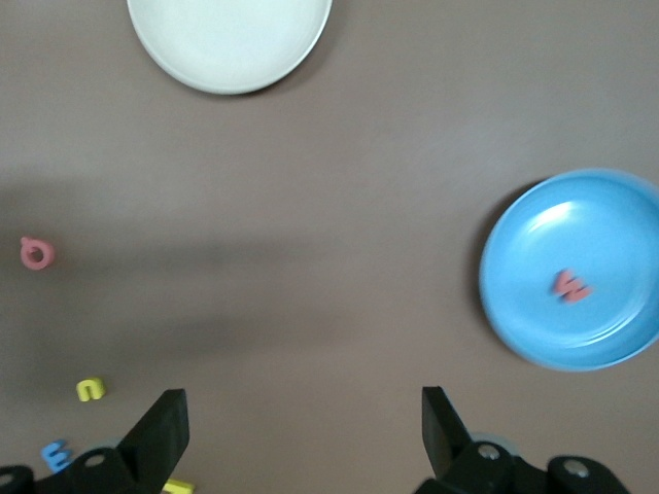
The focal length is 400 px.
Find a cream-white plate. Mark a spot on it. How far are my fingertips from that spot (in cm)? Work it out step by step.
Where the fingertips would meet: pixel (305, 393), depth ~ 16.4 cm
Cream-white plate: pixel (222, 46), depth ~ 39.7 cm
Ahead = object depth - fingertip depth = 39.7 - 16.4 = 23.3 cm
Right of the fingertips ~ -9.8 cm
Down from the fingertips ~ -26.3 cm
Total distance = sqrt(ahead**2 + right**2 + down**2) = sqrt(23.3**2 + (-9.8)**2 + (-26.3)**2) = 36.5 cm
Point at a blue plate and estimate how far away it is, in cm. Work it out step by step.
Pixel: (570, 261)
Edge pixels: (569, 173), (569, 369)
Size in pixels = 369 - 173 = 196 px
Actual size ~ 19.7 cm
Depth = focal length * actual size / size in pixels = 400 * 19.7 / 196 = 40.2 cm
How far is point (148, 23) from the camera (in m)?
0.39
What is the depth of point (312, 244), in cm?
42.0
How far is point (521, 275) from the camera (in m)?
0.41
